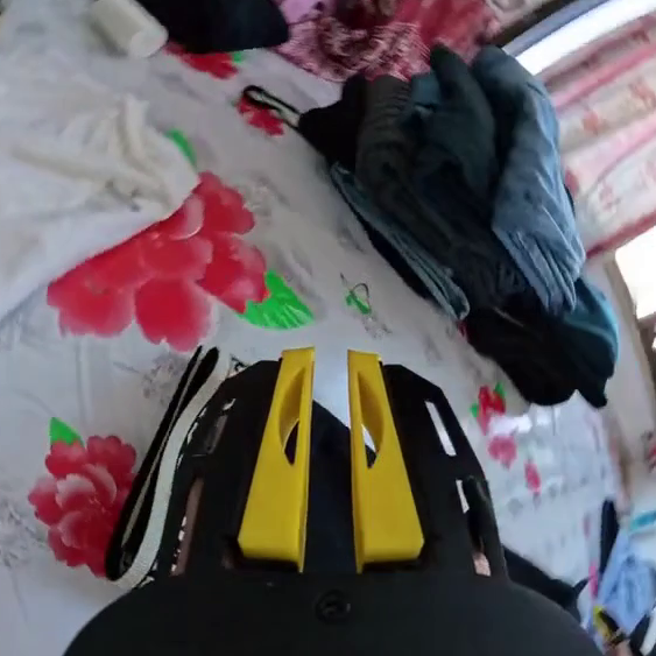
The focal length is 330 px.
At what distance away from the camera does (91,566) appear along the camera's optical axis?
0.14 m

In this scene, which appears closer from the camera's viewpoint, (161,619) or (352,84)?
(161,619)

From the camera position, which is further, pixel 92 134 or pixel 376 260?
pixel 376 260

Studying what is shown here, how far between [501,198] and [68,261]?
418 mm

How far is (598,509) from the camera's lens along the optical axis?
938 mm

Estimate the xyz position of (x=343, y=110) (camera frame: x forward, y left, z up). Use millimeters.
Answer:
(487, -22, 366)

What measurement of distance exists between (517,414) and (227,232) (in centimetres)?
67.6

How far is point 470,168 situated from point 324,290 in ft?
0.72

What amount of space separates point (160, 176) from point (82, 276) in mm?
112

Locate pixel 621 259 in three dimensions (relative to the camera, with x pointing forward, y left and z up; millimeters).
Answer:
(1634, -1941, 500)

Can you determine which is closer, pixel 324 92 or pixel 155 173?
pixel 155 173

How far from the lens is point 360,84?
0.52 m

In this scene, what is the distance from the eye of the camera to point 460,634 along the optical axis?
3.6cm

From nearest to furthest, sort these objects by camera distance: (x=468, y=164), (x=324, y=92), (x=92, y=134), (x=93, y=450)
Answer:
1. (x=93, y=450)
2. (x=92, y=134)
3. (x=468, y=164)
4. (x=324, y=92)

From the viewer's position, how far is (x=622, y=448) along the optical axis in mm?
1841

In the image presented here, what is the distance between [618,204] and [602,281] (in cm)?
51.1

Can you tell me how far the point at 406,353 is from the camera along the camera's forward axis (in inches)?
17.41

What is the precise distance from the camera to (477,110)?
0.32 meters

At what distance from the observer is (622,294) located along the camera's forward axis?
1599 millimetres

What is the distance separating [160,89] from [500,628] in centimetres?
54.0

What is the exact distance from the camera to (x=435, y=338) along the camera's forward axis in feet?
1.70

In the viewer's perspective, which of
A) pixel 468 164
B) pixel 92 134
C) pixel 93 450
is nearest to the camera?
pixel 93 450

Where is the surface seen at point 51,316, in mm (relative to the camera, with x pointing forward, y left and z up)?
(186, 196, 12)
